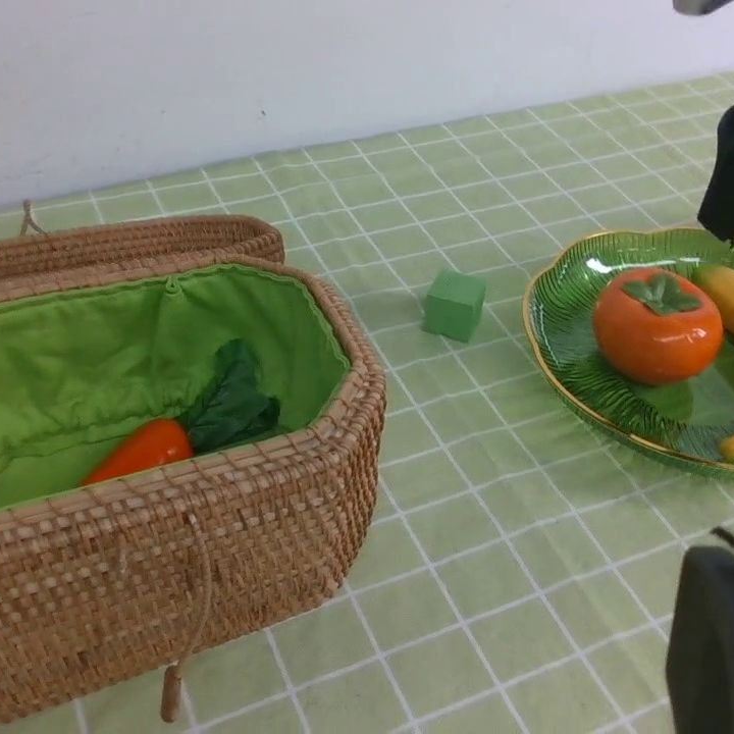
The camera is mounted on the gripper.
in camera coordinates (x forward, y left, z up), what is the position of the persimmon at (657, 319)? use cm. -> (56.9, -16.7, 3.6)
